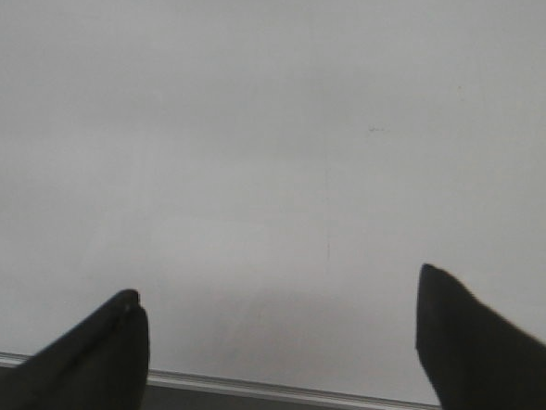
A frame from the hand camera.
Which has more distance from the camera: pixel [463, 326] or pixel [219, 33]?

pixel [219, 33]

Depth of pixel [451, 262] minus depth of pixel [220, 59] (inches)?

2.0 inches

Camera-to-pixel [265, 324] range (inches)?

14.7 inches

